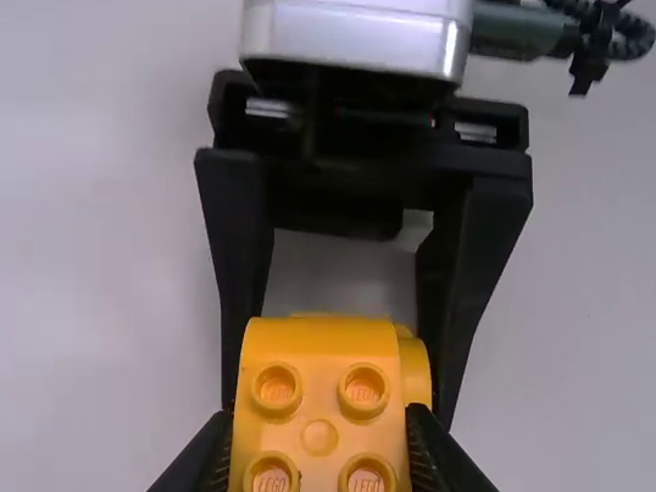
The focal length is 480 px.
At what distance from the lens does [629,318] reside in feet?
0.632

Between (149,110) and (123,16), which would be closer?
(149,110)

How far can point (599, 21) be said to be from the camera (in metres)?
0.107

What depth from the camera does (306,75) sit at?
102 mm

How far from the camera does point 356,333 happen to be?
0.097 meters

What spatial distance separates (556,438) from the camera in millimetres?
162

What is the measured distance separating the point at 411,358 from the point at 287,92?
0.252 feet

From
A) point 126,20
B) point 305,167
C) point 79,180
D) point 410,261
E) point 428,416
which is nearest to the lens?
point 428,416

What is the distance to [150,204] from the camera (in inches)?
8.64

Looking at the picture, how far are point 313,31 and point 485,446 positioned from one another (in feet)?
0.462

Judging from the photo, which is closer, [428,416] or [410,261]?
[428,416]

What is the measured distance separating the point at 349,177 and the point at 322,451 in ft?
0.303

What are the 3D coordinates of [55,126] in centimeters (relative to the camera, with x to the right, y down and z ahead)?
(-14.4, -6.3, 24.9)

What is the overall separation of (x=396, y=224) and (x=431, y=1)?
11.2cm

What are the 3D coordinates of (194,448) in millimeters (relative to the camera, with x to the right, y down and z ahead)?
(-21, 32, 73)

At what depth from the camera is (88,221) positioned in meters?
0.212

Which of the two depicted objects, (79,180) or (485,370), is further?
(79,180)

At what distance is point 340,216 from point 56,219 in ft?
0.427

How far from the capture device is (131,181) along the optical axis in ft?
0.748

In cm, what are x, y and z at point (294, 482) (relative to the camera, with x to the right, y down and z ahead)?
(-0.6, 3.9, 7.7)

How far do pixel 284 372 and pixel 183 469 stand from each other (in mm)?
27

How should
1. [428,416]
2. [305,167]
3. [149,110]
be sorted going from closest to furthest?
[428,416] → [305,167] → [149,110]

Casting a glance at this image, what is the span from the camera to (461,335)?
0.142m
